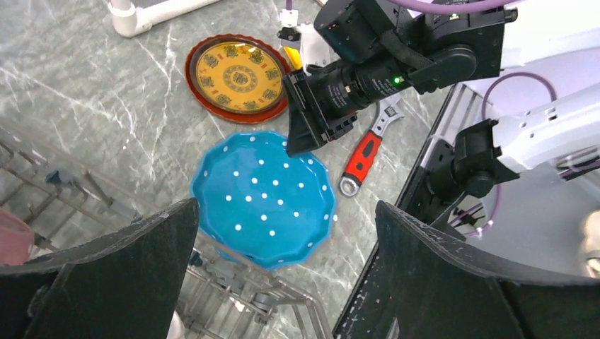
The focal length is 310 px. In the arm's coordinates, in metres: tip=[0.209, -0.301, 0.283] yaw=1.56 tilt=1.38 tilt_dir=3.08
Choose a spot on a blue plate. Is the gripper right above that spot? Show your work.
Blue plate: at (263, 193)
Where the gripper would land: (231, 279)
Error right in the image ≈ 0.030 m
Error up in the image ≈ 0.115 m
Image right, in the arm's axes = (cos(yaw), sin(yaw)) = (cos(1.56), sin(1.56)) = (0.011, 1.000)
Image up, in the arm's axes = (-sin(yaw), cos(yaw)) = (-1.000, 0.011)
Move = error right × image right + error up × image up = 0.030 × (0.011, 1.000) + 0.115 × (-1.000, 0.011) = (-0.115, 0.031) m
Goal = tip + move = (0.209, -0.301) + (-0.115, 0.031) = (0.094, -0.270) m
Length of the move = √((-0.115)² + 0.031²) = 0.119 m
Lined up (within 0.02 m)? 0.119 ≥ 0.02, so no
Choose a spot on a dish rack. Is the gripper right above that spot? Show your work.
Dish rack: at (238, 303)
Where the gripper would land: (231, 279)
Error right in the image ≈ 0.012 m
Error up in the image ≈ -0.025 m
Image right, in the arm's axes = (cos(yaw), sin(yaw)) = (cos(1.56), sin(1.56)) = (0.011, 1.000)
Image up, in the arm's axes = (-sin(yaw), cos(yaw)) = (-1.000, 0.011)
Move = error right × image right + error up × image up = 0.012 × (0.011, 1.000) + (-0.025) × (-1.000, 0.011) = (0.025, 0.012) m
Goal = tip + move = (0.209, -0.301) + (0.025, 0.012) = (0.234, -0.289) m
Length of the move = √(0.025² + 0.012²) = 0.028 m
Lined up (within 0.02 m)? 0.028 ≥ 0.02, so no
